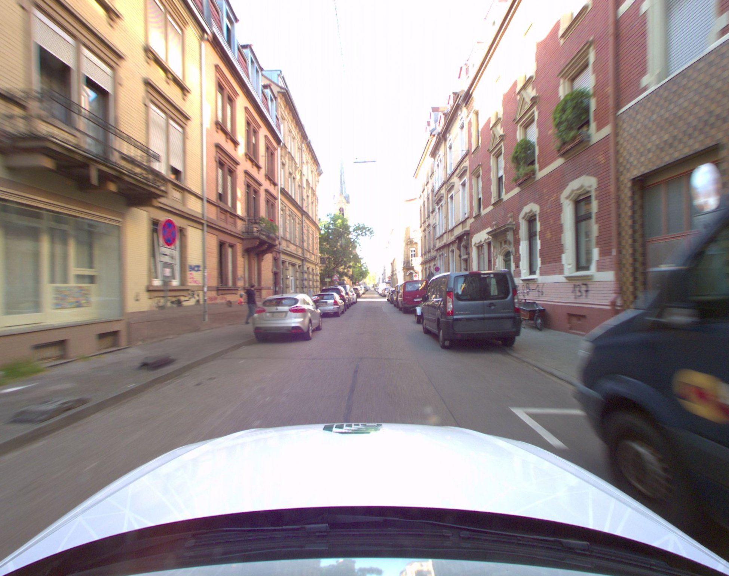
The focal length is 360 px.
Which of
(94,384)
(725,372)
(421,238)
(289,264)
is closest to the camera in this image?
(725,372)

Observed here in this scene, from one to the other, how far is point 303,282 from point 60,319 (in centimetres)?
2526

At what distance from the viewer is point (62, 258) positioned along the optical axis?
8.02 m

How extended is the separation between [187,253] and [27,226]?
5.06 m

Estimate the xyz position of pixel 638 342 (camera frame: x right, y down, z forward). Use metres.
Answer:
(1.76, 0.35, 2.43)

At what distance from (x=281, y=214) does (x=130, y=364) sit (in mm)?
19882

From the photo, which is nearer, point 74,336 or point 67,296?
point 74,336

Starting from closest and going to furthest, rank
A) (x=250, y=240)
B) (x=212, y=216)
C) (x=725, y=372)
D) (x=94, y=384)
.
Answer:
(x=725, y=372) → (x=94, y=384) → (x=212, y=216) → (x=250, y=240)

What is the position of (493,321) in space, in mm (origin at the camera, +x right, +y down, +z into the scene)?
(2895, 749, 8407)

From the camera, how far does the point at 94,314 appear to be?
8756mm

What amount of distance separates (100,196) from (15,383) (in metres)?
4.41

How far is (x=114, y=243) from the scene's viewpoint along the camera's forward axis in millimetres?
8781

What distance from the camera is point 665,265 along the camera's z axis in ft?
7.32

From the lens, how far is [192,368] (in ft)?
24.3

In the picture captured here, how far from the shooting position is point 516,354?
8.40m

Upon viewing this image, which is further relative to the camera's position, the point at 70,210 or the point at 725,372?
the point at 70,210

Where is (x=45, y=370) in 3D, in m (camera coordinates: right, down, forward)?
(-5.91, 1.51, 6.43)

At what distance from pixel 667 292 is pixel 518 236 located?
1308 cm

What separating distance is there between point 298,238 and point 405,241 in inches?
1215

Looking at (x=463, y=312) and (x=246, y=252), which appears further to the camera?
(x=246, y=252)

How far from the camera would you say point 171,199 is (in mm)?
11235

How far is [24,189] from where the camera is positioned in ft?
20.7

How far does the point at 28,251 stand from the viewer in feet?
23.5
